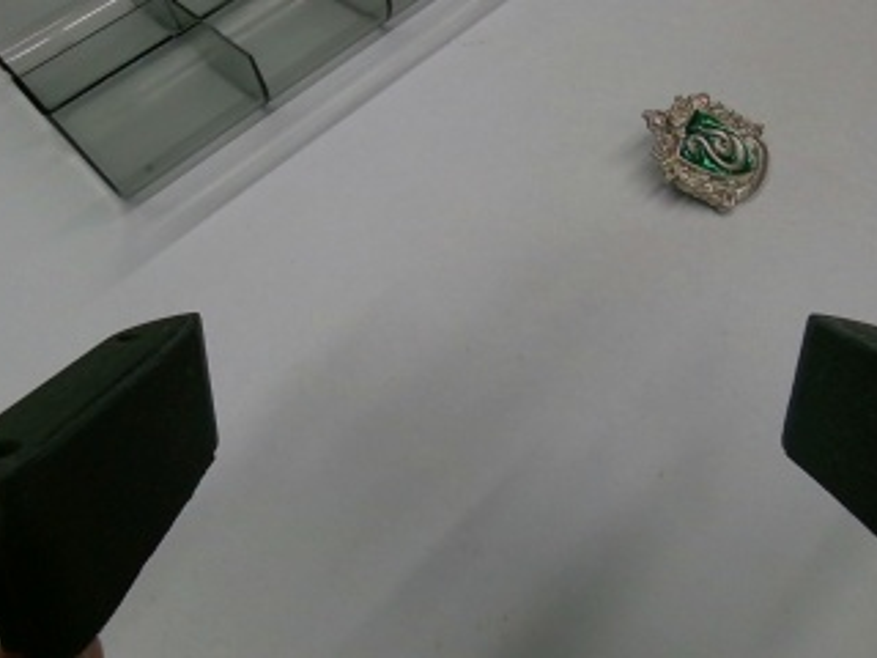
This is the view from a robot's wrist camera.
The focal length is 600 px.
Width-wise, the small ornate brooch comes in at 4.0 centimeters.
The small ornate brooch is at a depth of 17.6 centimeters.
